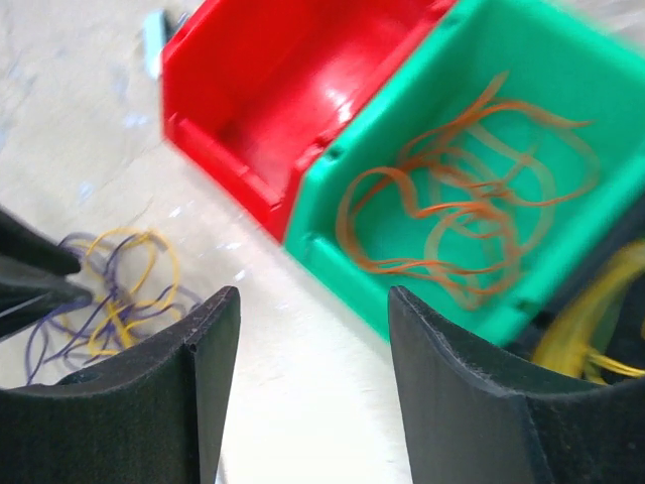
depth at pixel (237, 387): 28.8 centimeters
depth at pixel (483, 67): 25.3 centimeters
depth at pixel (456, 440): 7.8 centimeters
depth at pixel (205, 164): 28.5 centimeters
